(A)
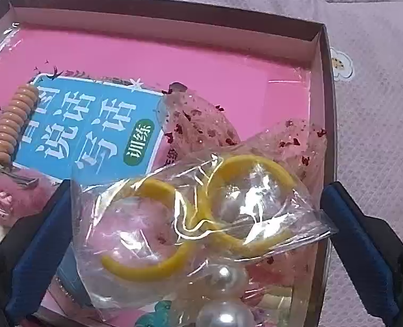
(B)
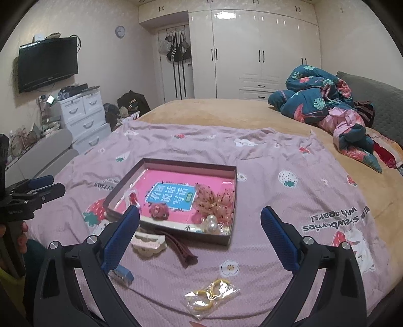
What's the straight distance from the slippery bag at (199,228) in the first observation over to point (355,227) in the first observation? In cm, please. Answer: approx. 5.2 cm
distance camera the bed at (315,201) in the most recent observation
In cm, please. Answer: approx. 31.7 cm
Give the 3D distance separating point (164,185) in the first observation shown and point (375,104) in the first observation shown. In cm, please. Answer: approx. 17.5 cm
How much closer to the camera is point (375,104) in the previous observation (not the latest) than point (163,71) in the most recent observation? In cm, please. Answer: 272.1 cm
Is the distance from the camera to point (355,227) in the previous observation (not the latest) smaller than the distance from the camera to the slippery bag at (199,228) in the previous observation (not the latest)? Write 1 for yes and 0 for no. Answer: 1
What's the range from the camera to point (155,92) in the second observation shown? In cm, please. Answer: approx. 310.5 cm
